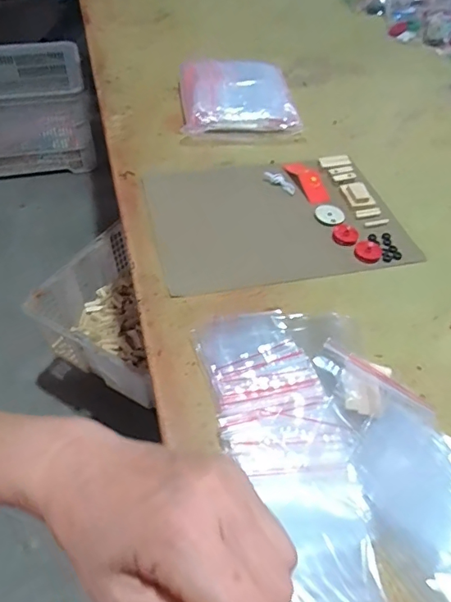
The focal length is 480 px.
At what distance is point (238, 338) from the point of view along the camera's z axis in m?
0.438

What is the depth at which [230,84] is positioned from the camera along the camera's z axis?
2.353 feet

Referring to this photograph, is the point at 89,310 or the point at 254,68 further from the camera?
the point at 89,310

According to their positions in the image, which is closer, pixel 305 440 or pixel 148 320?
pixel 305 440

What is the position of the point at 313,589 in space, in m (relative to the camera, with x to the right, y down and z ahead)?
(0.056, 0.183, 0.303)

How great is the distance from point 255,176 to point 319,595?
18.68 inches

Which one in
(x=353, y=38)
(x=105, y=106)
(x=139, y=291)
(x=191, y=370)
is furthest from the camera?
(x=353, y=38)

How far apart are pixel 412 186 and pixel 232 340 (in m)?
0.361

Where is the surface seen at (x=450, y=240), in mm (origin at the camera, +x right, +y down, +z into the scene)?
(262, -70, 554)

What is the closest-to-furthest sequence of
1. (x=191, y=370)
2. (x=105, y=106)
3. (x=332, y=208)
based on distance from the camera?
(x=191, y=370)
(x=332, y=208)
(x=105, y=106)

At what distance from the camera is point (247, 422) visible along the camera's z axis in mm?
374

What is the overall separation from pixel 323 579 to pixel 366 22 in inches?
42.32

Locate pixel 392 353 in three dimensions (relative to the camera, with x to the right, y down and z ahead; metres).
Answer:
(0.155, 0.048, 0.442)

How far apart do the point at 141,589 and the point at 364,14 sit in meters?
1.174

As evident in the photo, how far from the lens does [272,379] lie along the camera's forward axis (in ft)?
1.351

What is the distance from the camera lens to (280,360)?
1.395 ft

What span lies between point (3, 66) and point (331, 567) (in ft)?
7.943

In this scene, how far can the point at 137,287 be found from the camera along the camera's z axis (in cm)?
47.8

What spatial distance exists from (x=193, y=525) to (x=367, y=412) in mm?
241

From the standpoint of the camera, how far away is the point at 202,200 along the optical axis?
0.584 metres

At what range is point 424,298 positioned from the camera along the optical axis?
49.3 centimetres

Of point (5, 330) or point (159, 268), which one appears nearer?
point (159, 268)

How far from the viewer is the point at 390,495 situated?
34.8cm
